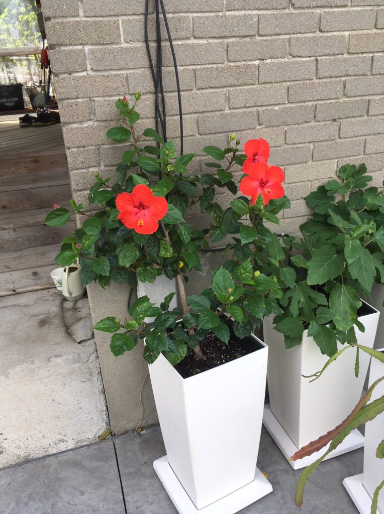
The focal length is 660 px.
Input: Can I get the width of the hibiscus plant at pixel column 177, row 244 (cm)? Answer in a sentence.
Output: The hibiscus plant at pixel column 177, row 244 is approximately 65.8cm in width.
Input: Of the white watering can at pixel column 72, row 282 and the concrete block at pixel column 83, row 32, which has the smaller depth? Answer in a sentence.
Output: Between the white watering can at pixel column 72, row 282 and the concrete block at pixel column 83, row 32, the one that comes first in depth is the concrete block.
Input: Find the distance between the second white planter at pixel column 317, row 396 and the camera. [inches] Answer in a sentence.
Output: The second white planter at pixel column 317, row 396 appears at a camera distance of 81.3in.
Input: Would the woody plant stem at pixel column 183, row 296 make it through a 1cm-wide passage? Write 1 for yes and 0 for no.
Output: 0
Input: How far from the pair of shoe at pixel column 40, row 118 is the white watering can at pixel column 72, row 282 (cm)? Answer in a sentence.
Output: The white watering can at pixel column 72, row 282 and the pair of shoe at pixel column 40, row 118 are 189.3cm apart.
